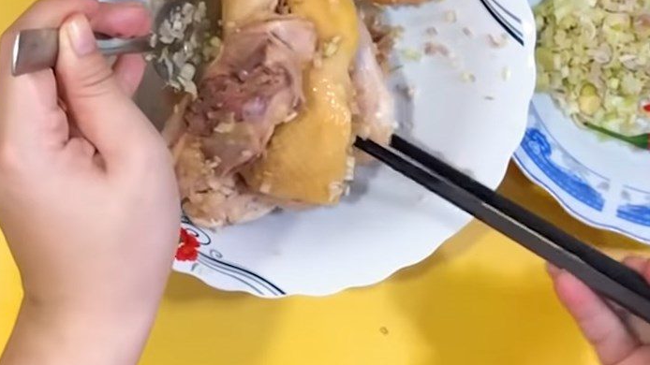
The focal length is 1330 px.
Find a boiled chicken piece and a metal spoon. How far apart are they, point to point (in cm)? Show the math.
Boiled chicken piece: at (326, 96), depth ≈ 61.0 cm
Metal spoon: at (158, 46), depth ≈ 63.0 cm
Difference in the image plane ≈ 8.2 cm
Depth difference = 63.0 - 61.0 = 2.0 cm
Total distance = √(difference in the image plane² + depth difference²) = √(8.2² + 2.0²) = 8.4 cm
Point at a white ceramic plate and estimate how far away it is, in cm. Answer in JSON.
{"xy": [438, 82], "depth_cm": 66.4}
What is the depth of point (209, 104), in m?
0.619
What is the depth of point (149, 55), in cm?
62.9
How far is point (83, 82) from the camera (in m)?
0.535
